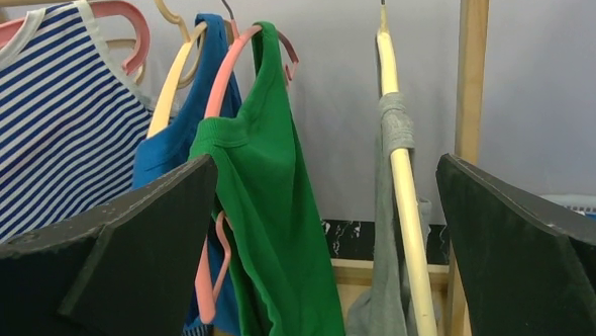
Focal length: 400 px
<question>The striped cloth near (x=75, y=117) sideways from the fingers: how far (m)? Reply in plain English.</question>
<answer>The TCP must translate sideways to align with the striped cloth near (x=75, y=117), by 0.243 meters left.</answer>
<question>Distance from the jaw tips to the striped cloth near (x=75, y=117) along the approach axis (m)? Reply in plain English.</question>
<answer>Measured along the approach axis, the fingertips are short of the striped cloth near (x=75, y=117) by 0.162 meters.</answer>
